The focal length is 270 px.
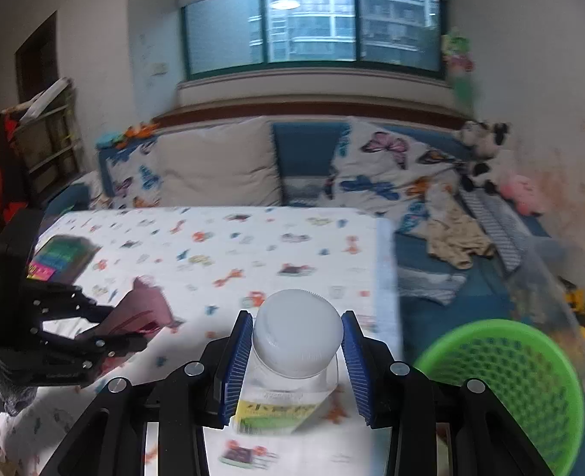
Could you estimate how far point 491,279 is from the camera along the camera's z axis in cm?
74.6

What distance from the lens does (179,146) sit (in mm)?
1140

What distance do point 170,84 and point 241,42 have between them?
626 millimetres

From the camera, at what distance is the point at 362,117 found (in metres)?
1.325

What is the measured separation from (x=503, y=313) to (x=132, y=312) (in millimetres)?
926

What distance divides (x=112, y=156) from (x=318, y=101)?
1.257m

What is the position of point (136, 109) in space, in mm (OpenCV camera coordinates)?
(-966, -813, 1302)

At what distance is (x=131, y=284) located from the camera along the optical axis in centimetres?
40.8

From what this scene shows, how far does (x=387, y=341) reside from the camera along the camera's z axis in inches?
11.91

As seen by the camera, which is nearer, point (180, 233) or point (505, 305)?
point (180, 233)

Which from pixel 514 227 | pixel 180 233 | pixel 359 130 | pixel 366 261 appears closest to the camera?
pixel 366 261

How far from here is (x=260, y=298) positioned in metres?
0.378

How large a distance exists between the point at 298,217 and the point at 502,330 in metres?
0.432

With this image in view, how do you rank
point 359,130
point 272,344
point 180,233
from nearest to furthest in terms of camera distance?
1. point 272,344
2. point 180,233
3. point 359,130

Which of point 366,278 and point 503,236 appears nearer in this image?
point 366,278

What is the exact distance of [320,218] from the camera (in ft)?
1.793

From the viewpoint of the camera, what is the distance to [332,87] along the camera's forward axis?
5.271ft

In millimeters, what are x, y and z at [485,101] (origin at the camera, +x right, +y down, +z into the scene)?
(1048, -767, 1025)

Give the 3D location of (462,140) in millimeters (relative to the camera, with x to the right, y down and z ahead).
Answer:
(817, -481, 1031)

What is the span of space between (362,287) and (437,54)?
2038 mm

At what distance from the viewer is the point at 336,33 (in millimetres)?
1496

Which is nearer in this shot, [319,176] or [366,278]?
[366,278]
